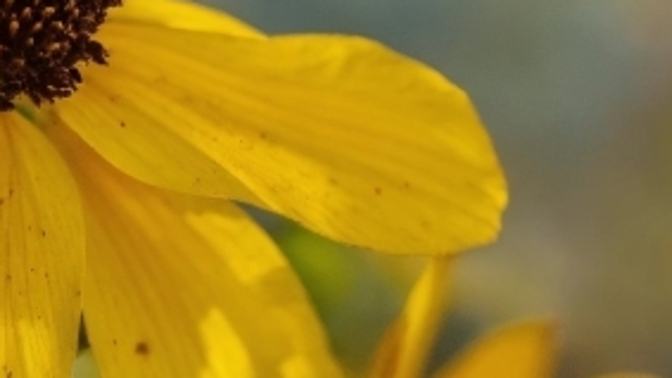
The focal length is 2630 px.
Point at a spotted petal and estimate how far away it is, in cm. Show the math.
Position in the image: (295, 131)
Endpoints: (86, 79), (504, 189)
Size in the image = √((504 - 86)² + (189 - 79)²) = 432 px
Real size ≈ 1.9 cm
Distance = focal length × real size / size in the image = 2630 × 1.9 / 432 = 11.6 cm
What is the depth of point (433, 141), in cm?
11.3
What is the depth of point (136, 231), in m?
0.113
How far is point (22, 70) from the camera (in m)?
0.112
